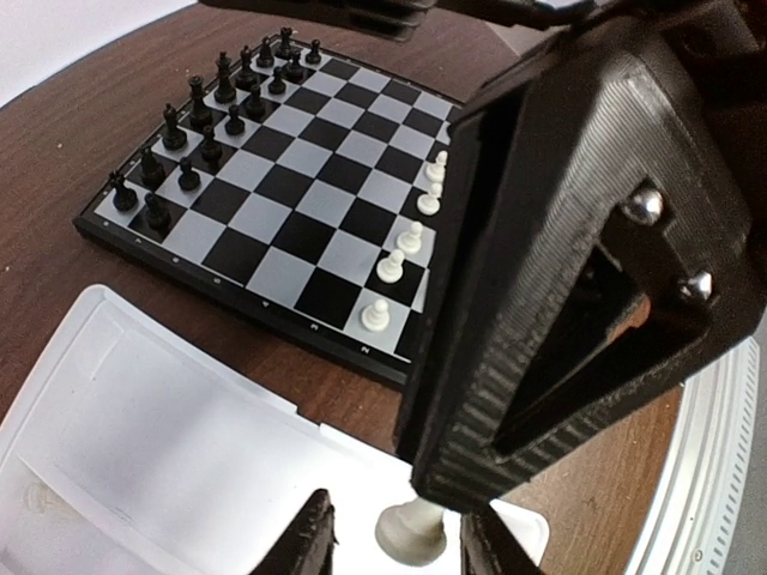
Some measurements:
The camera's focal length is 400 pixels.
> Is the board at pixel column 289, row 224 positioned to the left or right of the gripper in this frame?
left
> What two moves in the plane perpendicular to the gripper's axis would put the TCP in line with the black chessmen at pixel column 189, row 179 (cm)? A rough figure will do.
left: 14 / up: 6
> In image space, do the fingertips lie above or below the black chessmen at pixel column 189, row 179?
Below
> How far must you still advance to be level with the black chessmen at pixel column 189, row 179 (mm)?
188
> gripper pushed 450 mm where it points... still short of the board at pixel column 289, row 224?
Nope
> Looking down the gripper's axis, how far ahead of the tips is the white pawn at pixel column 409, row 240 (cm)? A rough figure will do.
19
